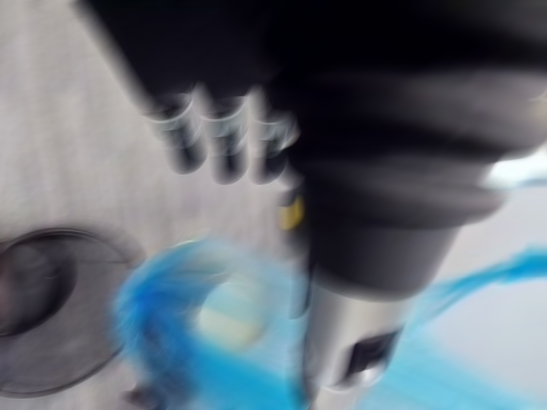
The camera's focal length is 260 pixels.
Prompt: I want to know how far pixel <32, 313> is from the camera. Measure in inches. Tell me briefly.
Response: Somewhere near 18.0 inches.

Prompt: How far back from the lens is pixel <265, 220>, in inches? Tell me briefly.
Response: That's 42.9 inches.

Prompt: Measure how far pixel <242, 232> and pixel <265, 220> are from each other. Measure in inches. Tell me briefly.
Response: My estimate is 6.0 inches.

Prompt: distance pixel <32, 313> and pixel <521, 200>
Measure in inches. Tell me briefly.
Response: Estimated: 66.2 inches.

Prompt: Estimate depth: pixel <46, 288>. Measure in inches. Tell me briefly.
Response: Roughly 18.7 inches.

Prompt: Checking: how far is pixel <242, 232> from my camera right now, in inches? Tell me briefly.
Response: Roughly 38.1 inches from the viewpoint.

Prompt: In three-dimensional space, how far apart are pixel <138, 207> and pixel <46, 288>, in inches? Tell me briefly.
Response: 9.5 inches or so.

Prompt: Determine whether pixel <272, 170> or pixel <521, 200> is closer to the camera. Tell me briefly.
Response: Pixel <272, 170> is closer to the camera.

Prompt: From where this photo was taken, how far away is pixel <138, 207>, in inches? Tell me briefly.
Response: Looks like 25.4 inches.

